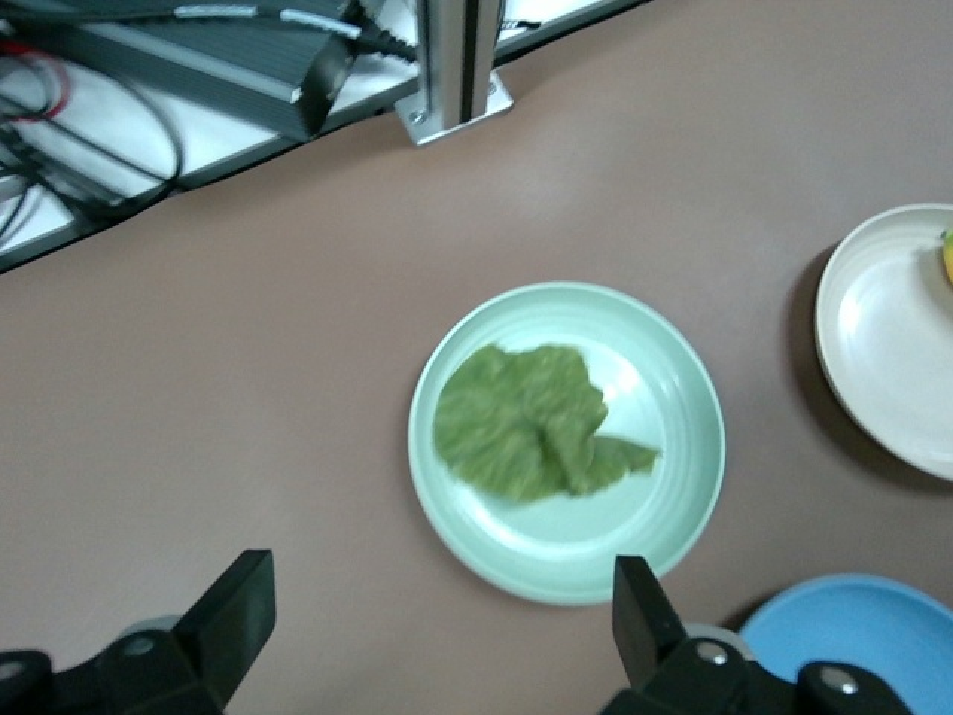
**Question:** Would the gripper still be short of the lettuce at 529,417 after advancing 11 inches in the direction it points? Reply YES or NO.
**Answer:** NO

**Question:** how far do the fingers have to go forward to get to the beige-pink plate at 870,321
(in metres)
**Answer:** 0.252 metres

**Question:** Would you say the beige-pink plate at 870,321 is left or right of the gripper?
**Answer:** right

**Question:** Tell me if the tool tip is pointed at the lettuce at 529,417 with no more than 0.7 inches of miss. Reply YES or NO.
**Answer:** NO

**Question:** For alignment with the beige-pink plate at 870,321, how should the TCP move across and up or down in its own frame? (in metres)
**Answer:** 0.288 metres right, 0.071 metres up

